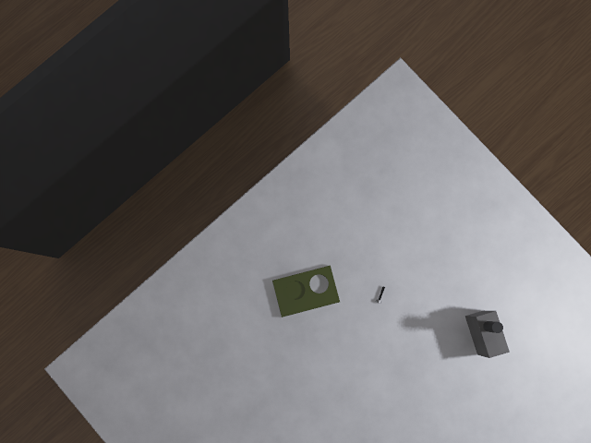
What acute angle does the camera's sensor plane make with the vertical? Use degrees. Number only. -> 83
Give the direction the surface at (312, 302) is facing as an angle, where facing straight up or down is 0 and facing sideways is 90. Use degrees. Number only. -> 0
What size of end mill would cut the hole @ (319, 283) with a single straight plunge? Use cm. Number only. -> 3.2
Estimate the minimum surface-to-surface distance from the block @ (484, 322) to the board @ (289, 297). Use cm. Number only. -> 21.0
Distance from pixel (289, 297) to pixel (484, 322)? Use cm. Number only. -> 31.3
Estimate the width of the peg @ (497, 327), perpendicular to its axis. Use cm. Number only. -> 1.7
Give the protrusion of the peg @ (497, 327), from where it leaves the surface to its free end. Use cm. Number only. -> 4.7
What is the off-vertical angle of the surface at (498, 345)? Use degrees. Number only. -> 90
